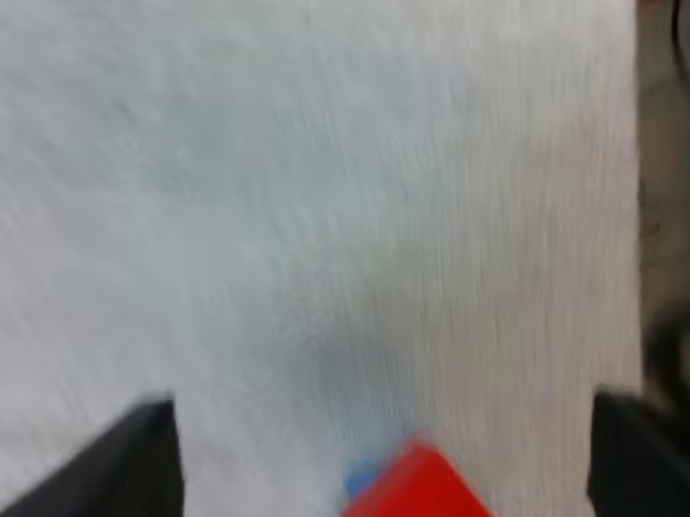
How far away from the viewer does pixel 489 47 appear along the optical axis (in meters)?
0.30

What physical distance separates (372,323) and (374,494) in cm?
7.3

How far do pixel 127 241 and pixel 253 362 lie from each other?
7.4 cm

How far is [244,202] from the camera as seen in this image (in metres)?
0.29

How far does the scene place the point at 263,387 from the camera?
0.29 meters

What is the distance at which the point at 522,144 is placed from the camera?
0.30 m

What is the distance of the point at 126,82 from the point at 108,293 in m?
0.09

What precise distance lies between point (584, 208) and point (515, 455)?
0.12 meters

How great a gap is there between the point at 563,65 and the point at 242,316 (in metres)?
0.18

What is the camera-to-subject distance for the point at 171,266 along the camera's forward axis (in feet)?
0.94

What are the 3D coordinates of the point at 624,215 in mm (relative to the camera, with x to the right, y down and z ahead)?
(127, -20, 307)

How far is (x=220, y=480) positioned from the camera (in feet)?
0.92

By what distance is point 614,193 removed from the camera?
0.31 meters

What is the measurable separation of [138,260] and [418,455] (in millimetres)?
141

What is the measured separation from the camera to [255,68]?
0.29 m

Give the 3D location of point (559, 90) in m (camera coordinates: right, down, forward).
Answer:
(0.097, -0.076, 0.307)

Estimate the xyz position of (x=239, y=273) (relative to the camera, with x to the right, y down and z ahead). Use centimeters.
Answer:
(-4.6, 0.7, 29.0)

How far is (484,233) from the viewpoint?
301 millimetres
